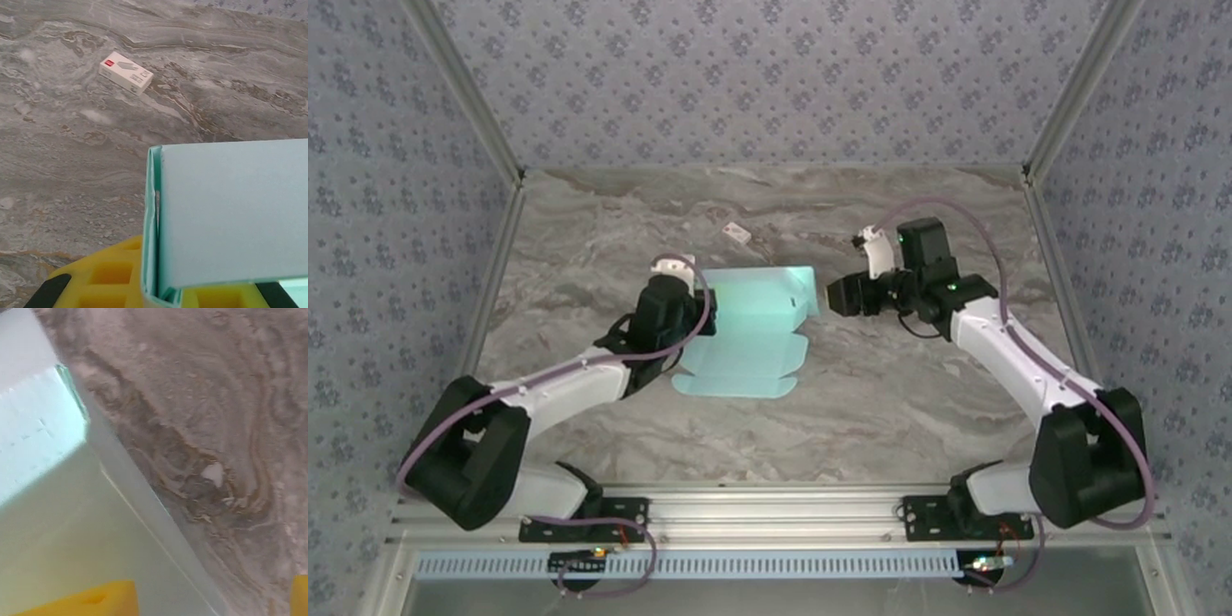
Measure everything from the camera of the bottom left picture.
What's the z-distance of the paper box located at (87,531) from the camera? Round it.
~9 cm
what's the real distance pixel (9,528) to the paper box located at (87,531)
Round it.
~2 cm
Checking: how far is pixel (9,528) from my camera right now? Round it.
~9 cm
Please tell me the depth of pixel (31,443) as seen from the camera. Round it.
~12 cm
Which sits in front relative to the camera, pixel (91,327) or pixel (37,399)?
pixel (37,399)
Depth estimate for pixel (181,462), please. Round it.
~32 cm
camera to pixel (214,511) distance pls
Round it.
~28 cm
